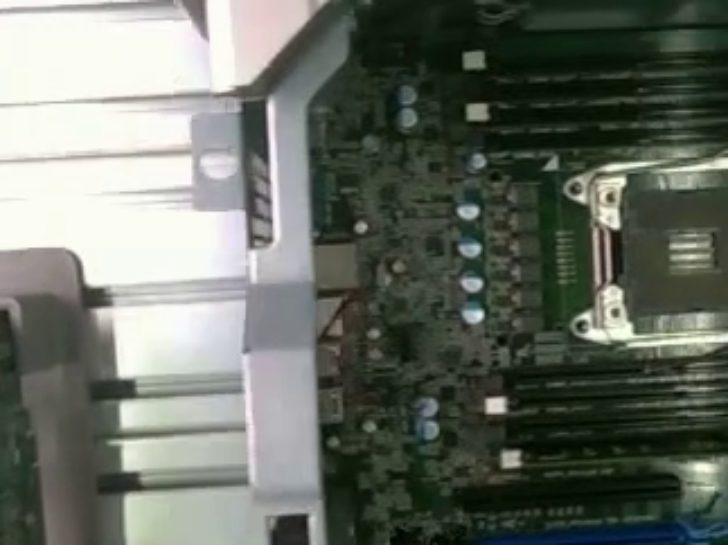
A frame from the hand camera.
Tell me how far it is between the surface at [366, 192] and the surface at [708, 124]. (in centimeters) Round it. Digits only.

14

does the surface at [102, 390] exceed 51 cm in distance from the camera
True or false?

False.

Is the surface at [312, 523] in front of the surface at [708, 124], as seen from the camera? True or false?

True.

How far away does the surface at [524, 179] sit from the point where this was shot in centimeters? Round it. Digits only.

36

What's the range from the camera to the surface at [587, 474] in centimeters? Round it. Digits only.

36

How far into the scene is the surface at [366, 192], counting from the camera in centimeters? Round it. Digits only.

36

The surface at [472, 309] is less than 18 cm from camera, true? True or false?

False.

